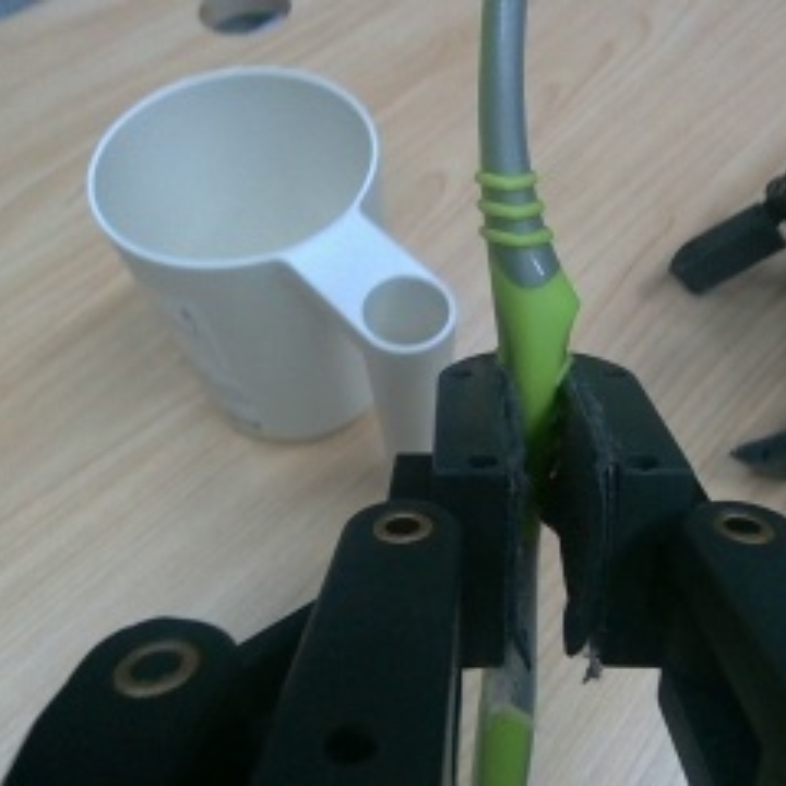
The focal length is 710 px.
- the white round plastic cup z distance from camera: 9 inches
